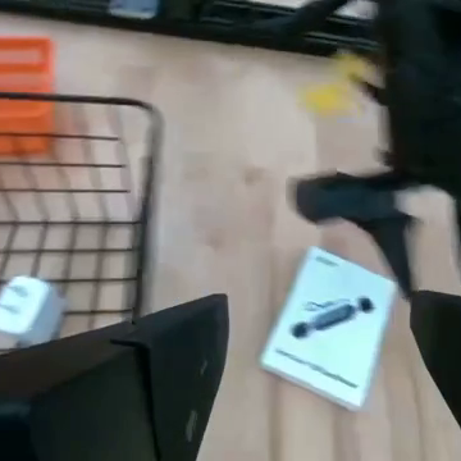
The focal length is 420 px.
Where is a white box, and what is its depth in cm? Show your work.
Pixel: (322, 351)
Opposite edges: (284, 306), (379, 348)
Apparent size = √((379 − 284)² + (348 − 306)²) = 104 px
True size ≈ 8.4 cm
Depth = focal length × true size ÷ apparent size = 420 × 8.4 ÷ 104 = 33.9 cm
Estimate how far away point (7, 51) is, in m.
0.41
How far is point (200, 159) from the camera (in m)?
0.43
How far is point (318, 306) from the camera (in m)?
0.35
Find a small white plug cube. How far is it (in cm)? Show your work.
Pixel: (28, 307)
Opposite edges: (16, 337), (43, 282)
Apparent size = √((43 − 16)² + (337 − 282)²) = 61 px
True size ≈ 4.0 cm
Depth = focal length × true size ÷ apparent size = 420 × 4.0 ÷ 61 = 27.5 cm
